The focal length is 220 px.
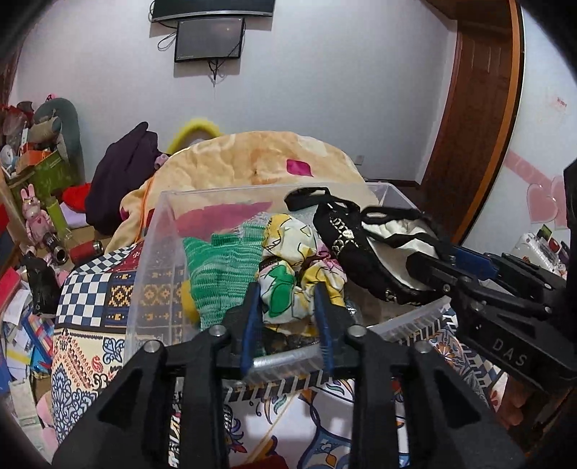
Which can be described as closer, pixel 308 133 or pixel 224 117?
pixel 224 117

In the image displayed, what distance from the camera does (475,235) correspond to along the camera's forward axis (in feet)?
3.32

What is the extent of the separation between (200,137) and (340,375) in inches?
59.22

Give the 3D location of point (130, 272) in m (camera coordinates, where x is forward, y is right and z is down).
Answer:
(0.196, -0.175, 0.043)

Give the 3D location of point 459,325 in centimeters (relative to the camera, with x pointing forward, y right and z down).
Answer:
(7.1, 7.7, 4.2)

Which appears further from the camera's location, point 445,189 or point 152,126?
point 445,189

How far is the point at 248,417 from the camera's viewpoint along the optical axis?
4.57 inches

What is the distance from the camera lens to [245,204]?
0.693 ft

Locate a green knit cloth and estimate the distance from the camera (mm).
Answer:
[224, 267], 139 mm

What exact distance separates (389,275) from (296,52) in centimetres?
152.0

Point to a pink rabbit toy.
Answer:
(34, 217)

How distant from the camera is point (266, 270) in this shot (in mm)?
125

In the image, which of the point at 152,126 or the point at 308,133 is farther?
the point at 308,133

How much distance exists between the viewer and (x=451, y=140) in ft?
5.09

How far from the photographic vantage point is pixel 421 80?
4.493ft

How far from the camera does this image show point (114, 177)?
53.6 cm

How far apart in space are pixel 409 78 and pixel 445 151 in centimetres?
78.5

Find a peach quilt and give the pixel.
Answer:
[260, 162]

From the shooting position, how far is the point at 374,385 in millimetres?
51

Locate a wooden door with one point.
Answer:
[480,108]

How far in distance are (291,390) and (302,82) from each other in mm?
1573

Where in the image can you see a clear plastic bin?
[152,253]
